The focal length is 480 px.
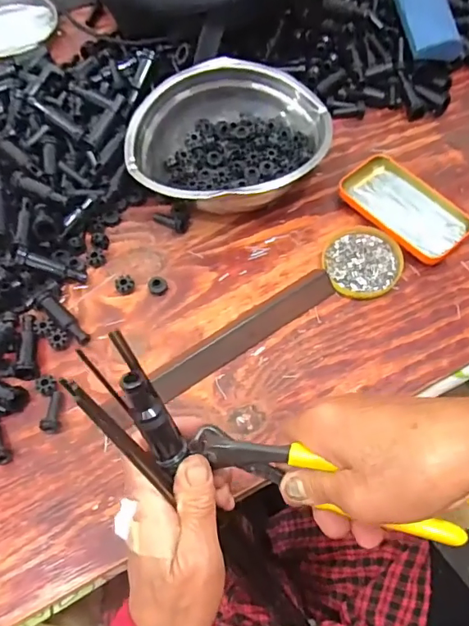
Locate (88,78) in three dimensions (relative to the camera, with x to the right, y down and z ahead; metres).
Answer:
(-0.171, -0.275, 0.633)

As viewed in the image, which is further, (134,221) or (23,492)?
(134,221)

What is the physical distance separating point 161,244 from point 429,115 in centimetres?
37.8

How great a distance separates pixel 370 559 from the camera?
472mm

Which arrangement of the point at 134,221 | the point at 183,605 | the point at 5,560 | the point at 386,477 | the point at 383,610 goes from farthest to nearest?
the point at 134,221, the point at 383,610, the point at 5,560, the point at 183,605, the point at 386,477

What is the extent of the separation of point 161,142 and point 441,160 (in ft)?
1.09

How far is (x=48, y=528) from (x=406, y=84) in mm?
640

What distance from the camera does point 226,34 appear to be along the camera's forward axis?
0.62 metres

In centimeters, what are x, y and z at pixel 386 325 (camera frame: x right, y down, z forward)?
(15.6, 1.3, 48.0)

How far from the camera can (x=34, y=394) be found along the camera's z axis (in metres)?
0.47

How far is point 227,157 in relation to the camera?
1.951ft

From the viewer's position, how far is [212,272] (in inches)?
20.71

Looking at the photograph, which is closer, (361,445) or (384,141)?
(361,445)

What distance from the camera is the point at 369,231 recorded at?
531 mm

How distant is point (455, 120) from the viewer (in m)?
0.61

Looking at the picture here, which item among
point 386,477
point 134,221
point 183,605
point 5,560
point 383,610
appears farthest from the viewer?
point 134,221

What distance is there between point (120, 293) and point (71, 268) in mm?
56

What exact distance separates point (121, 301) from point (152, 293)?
33 millimetres

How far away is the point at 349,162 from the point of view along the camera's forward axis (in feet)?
1.93

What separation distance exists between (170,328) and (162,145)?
0.758 feet

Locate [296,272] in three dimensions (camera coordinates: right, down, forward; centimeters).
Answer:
(6.7, -4.1, 51.8)

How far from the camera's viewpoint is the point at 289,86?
0.58 m

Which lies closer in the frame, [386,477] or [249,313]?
[386,477]
